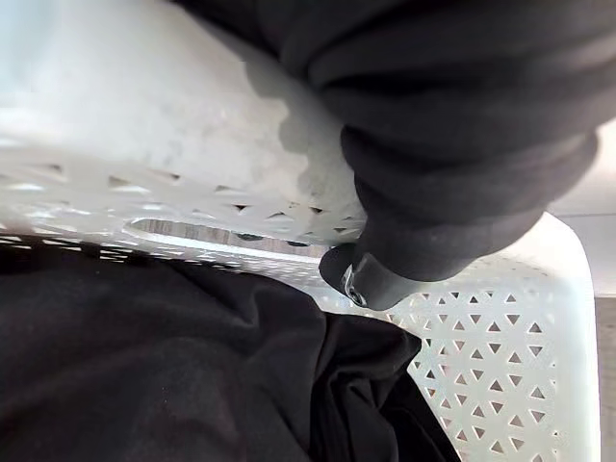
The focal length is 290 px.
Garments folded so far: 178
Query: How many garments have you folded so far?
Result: 178 garments
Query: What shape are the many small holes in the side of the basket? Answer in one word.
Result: Triangular
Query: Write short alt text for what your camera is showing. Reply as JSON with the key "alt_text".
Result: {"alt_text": "Black fabric in and above a white plastic basket with small cut-out holes"}
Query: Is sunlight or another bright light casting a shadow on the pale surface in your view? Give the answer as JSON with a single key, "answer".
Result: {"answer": "yes"}
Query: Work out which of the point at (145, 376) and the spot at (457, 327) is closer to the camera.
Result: The point at (145, 376).
